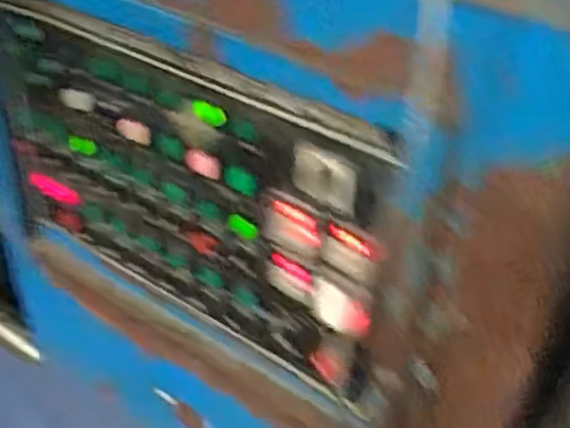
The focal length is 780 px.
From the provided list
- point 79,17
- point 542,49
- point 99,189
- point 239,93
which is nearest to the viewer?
point 542,49

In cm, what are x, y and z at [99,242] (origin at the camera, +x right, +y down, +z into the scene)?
(-24.9, 3.8, 104.1)

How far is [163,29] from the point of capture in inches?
30.20

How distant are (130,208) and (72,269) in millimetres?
229

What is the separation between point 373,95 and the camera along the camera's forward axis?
645 mm

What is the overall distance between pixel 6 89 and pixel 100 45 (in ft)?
0.782

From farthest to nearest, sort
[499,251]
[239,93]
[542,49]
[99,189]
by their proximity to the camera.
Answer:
[99,189] → [239,93] → [499,251] → [542,49]

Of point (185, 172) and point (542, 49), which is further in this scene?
point (185, 172)

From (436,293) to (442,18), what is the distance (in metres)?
0.259

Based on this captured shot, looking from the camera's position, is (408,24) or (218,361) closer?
(408,24)

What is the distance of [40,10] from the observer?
2.866ft

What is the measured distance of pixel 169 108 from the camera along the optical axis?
0.830 metres

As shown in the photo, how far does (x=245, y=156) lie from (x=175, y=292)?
0.277 metres

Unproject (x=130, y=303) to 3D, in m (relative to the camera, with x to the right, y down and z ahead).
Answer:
(-0.214, 0.124, 1.079)

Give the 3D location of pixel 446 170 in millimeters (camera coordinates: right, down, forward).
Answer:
(136, -37, 656)

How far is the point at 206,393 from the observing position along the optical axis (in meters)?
1.091

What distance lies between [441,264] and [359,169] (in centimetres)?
11.2

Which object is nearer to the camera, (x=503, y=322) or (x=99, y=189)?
(x=503, y=322)

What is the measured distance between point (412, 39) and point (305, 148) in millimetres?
185

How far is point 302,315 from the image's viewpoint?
2.759 feet

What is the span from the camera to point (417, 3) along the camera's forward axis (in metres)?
0.554

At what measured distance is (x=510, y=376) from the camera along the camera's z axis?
2.298ft

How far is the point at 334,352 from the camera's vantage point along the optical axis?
82.7cm
